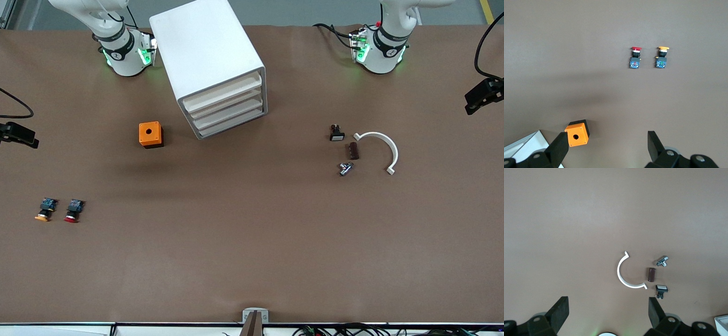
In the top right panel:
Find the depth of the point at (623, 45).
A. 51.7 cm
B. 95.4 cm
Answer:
A.
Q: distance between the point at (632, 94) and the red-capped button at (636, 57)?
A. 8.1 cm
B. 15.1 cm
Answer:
B.
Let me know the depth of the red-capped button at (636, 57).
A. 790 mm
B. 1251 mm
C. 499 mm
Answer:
C.
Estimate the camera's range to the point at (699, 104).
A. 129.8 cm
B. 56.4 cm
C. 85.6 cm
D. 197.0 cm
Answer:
B.
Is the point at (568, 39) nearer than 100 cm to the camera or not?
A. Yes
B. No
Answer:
A.
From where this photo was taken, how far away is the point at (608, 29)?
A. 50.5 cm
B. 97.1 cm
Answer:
A.
